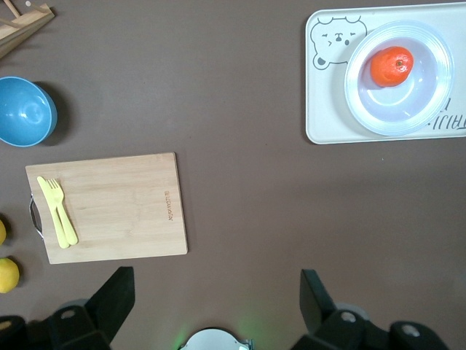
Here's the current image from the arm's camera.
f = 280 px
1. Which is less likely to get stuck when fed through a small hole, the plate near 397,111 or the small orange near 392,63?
the small orange
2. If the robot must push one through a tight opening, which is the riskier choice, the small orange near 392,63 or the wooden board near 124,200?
the wooden board
